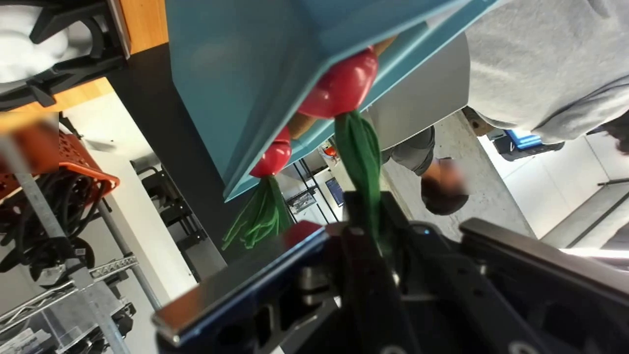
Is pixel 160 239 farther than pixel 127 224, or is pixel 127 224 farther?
pixel 160 239

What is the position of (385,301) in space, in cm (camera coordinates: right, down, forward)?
(1.7, 2.9, 8.4)

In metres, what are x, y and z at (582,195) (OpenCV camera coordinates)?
(3.867, 0.270, 5.183)

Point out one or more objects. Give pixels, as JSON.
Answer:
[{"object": "red radish", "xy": [344, 81]}]

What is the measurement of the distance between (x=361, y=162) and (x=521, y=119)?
947 millimetres

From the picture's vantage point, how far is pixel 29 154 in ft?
2.873

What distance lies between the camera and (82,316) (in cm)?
77.3

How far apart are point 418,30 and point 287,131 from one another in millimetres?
160

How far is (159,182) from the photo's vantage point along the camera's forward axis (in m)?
2.816

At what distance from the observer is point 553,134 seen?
0.918 meters

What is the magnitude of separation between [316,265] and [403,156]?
151.2cm

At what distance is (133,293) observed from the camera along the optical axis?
1183 mm

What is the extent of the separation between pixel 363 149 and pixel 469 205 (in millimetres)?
2224

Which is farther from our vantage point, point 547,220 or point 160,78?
point 547,220

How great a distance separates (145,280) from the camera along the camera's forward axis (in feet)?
3.959

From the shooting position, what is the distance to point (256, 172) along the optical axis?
296 mm

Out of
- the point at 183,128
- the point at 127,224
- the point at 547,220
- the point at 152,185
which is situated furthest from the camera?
the point at 547,220

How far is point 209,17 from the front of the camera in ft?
0.558
